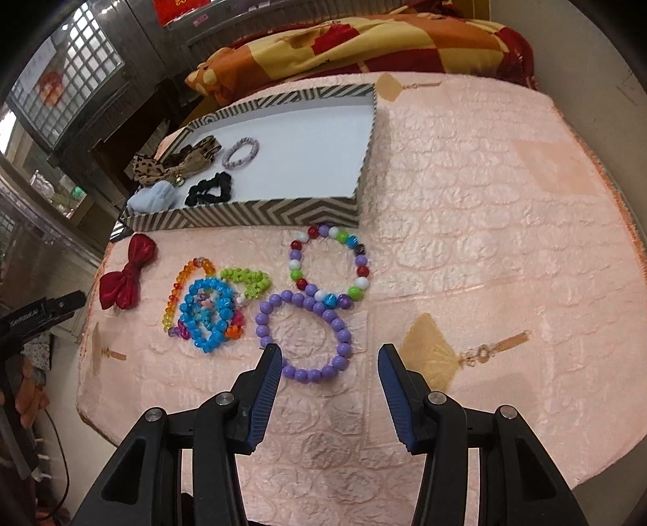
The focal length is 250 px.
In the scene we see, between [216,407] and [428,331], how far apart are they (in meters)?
0.135

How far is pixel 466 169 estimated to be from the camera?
20.1cm

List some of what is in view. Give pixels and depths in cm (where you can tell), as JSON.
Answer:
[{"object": "striped tray", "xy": [259, 214], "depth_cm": 19.9}, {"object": "pink quilted cover", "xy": [485, 202], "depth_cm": 18.3}, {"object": "multicoloured bracelet", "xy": [327, 263]}, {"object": "purple bead bracelet", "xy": [303, 332]}, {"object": "blue bracelet", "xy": [208, 311]}]

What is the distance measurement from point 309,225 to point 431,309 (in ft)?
0.384

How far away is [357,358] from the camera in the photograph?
0.158 metres

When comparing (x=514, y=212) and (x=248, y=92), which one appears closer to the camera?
(x=514, y=212)

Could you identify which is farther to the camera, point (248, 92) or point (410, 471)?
point (248, 92)

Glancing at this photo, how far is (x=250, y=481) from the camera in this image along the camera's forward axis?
135mm

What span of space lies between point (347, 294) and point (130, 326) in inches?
9.48

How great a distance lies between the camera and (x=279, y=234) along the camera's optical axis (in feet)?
0.690

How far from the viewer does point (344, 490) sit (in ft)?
0.404

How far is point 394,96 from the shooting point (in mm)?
276

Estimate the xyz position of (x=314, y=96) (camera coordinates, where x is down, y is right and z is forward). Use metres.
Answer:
(-0.264, -0.016, 0.272)

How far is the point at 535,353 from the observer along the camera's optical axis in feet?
0.418

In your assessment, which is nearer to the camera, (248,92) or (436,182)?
(436,182)

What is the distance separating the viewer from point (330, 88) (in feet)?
0.845

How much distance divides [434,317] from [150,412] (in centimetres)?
16.5

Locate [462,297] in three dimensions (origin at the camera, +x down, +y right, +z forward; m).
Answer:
(0.008, 0.096, 0.157)
